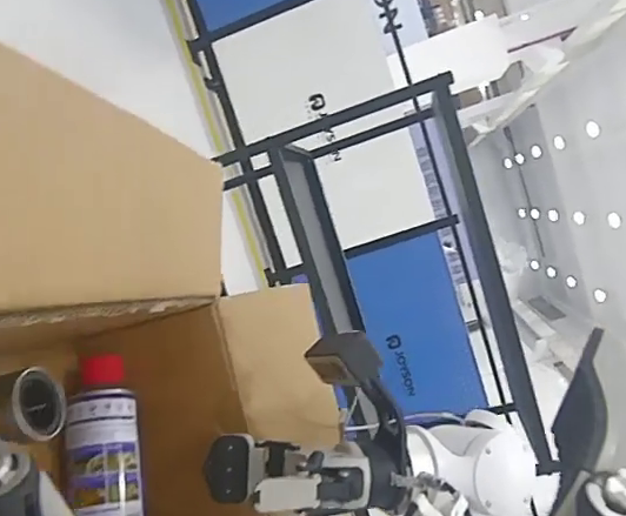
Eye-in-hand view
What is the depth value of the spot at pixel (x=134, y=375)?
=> I'd say 1.8 ft.
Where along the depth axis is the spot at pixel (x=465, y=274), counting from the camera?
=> Around 10.4 ft.
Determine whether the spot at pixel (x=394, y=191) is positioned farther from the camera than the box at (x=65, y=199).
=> yes
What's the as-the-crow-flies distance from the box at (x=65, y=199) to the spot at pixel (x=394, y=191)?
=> Estimated: 9.7 ft.
